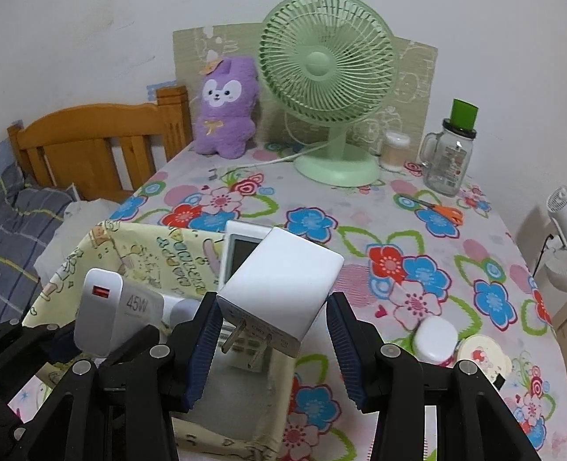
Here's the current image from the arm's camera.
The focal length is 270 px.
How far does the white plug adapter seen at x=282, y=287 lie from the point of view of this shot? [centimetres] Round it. 11 centimetres
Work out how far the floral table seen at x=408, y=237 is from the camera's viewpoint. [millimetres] 367 millimetres
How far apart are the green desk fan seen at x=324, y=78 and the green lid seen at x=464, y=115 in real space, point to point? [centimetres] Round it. 27 centimetres
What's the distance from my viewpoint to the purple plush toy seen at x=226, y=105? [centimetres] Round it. 49 centimetres
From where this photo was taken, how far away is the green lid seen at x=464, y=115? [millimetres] 376 millimetres
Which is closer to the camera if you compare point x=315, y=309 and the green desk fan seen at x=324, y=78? Point x=315, y=309
